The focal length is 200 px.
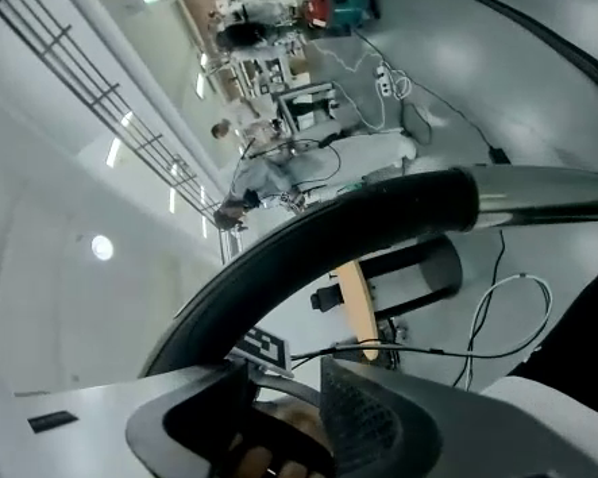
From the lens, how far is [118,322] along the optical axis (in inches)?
136.54

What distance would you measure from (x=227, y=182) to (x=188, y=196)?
1.257m

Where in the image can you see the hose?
[384, 215]

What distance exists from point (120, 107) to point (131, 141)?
745 mm

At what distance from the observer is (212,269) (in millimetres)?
8495

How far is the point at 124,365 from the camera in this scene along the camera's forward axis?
3.150m

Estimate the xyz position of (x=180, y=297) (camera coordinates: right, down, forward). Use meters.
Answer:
(-3.940, 1.909, 5.940)

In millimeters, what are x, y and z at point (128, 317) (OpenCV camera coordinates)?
(-4162, 1869, 3807)

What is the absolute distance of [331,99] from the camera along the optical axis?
251.1cm

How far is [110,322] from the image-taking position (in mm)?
3260

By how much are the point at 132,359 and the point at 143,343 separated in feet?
1.771

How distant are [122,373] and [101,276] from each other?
7.520 feet

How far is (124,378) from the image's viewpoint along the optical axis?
2.971 meters

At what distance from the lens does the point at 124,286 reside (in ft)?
13.149

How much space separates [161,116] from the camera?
2.793 metres
